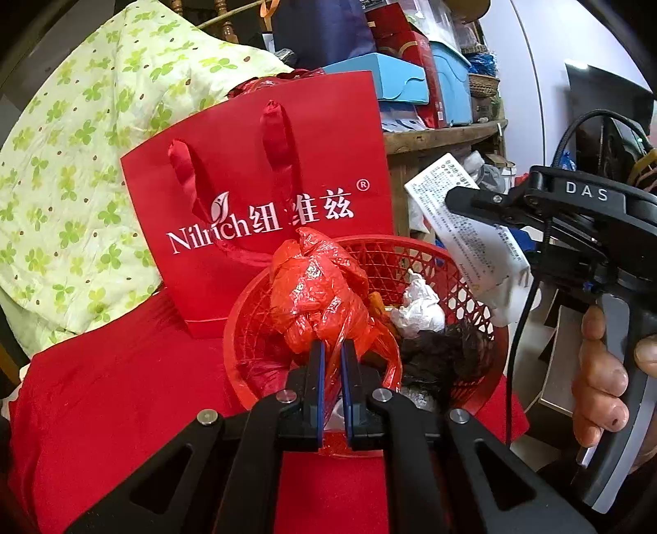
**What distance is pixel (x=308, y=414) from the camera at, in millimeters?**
75

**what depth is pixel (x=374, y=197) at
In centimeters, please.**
27.3

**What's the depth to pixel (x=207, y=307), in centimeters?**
36.0

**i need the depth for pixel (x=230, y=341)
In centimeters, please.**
18.8

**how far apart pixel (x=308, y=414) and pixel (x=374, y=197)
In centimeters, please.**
25.0

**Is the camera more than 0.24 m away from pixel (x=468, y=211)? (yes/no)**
No.

